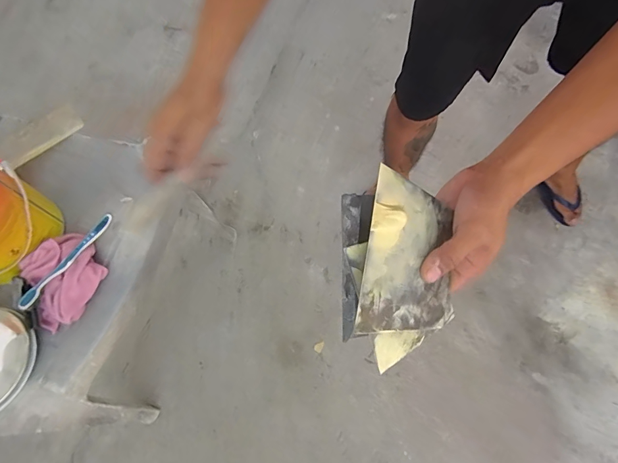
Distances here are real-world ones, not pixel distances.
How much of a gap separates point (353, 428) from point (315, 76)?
1.109 m

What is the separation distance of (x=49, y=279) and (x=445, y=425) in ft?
3.041

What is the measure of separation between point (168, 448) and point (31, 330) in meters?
0.520

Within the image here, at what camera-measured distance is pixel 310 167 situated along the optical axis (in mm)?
1176

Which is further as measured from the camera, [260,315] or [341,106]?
[341,106]

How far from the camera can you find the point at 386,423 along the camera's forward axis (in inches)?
36.50

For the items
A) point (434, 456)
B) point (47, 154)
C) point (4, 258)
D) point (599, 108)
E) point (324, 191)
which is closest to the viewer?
point (599, 108)

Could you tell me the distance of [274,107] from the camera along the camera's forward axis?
4.141ft

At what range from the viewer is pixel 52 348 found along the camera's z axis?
21.17 inches

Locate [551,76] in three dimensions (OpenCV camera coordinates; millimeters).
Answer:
(863, -553, 1353)

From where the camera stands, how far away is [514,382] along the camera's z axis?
3.222 ft

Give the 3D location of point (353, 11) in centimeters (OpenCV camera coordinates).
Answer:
(16.8, -84.6, 144.2)

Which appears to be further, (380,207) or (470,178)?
(470,178)

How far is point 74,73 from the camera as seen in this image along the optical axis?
125.6 centimetres

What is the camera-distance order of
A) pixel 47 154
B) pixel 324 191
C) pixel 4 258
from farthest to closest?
1. pixel 324 191
2. pixel 47 154
3. pixel 4 258

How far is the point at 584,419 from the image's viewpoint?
37.92 inches

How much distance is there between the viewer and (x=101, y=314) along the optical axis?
57.0cm

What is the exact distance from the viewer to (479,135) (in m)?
1.261

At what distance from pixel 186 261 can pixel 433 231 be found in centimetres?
83.7

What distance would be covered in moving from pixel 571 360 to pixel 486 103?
2.747 ft

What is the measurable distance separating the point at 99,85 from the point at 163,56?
23.9cm

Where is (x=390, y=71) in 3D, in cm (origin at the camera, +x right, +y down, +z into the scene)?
(28.7, -56.6, 132.7)
